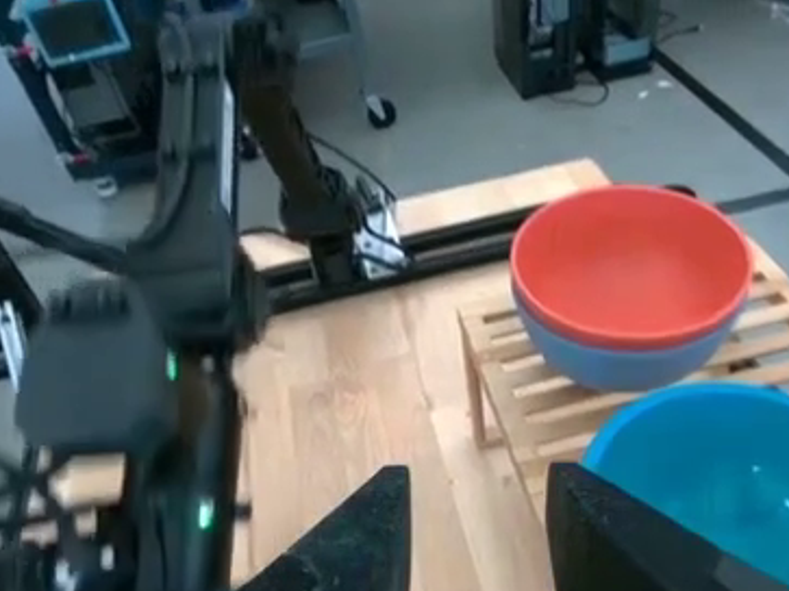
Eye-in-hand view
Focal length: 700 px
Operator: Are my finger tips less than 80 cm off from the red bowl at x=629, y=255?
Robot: yes
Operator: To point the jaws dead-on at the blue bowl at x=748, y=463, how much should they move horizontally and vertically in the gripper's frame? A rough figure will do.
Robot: 16 cm right, 11 cm down
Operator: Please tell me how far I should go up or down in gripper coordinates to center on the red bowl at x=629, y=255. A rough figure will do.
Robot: 4 cm down
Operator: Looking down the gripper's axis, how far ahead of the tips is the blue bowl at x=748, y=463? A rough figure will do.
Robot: 22 cm
